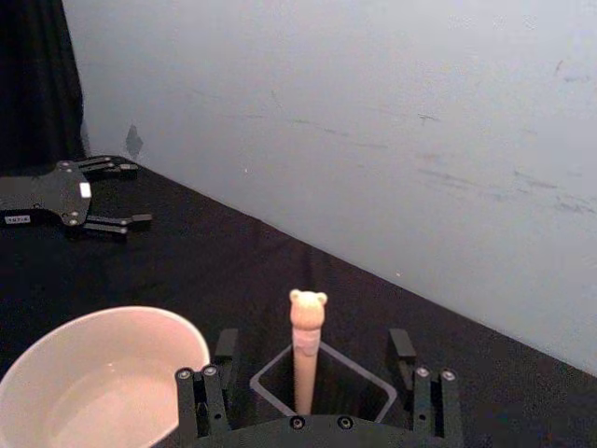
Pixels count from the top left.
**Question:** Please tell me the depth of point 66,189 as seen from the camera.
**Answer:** 347 mm

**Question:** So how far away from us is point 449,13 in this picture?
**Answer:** 365 mm

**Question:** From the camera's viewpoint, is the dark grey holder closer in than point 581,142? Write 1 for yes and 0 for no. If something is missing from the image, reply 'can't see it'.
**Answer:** 1

